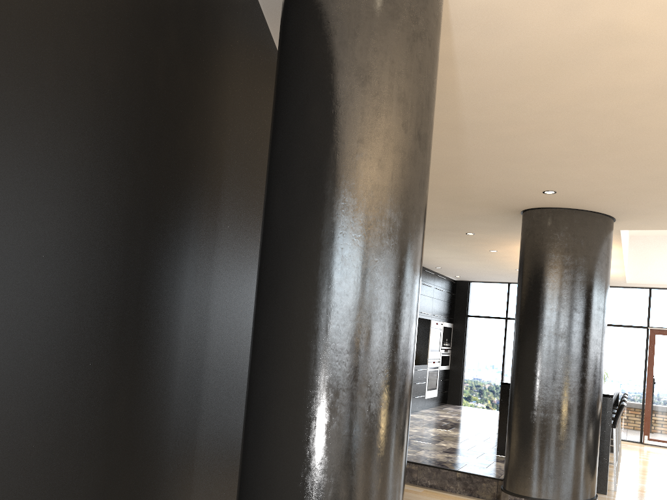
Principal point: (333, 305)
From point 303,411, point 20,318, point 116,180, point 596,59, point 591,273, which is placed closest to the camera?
point 20,318

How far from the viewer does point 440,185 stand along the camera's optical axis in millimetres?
4628

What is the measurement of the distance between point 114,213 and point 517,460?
180 inches

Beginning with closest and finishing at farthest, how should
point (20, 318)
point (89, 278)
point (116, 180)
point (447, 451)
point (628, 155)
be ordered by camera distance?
point (20, 318), point (89, 278), point (116, 180), point (628, 155), point (447, 451)

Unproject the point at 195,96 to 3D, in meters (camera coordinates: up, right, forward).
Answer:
(0.59, -0.39, 1.63)

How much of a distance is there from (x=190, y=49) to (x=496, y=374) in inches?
416

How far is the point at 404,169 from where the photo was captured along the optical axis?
1.76 m

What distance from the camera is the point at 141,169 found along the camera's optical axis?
1.33 metres

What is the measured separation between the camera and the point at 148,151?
1358 mm

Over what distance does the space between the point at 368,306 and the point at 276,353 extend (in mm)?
310

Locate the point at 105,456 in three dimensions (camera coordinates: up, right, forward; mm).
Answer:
(-333, -502, 1267)

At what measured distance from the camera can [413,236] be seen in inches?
70.8

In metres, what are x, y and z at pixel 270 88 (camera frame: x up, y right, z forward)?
(0.94, -0.27, 2.51)

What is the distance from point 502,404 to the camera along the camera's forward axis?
6.72 meters

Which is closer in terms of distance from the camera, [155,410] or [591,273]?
[155,410]

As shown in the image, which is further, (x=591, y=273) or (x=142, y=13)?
(x=591, y=273)

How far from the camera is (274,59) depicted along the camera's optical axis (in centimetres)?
254

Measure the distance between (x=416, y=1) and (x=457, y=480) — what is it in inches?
191

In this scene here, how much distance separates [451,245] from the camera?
7501mm

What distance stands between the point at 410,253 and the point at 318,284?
314mm

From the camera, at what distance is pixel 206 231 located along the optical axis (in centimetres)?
182

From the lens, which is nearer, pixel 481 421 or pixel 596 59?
pixel 596 59

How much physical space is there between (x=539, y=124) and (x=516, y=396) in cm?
267
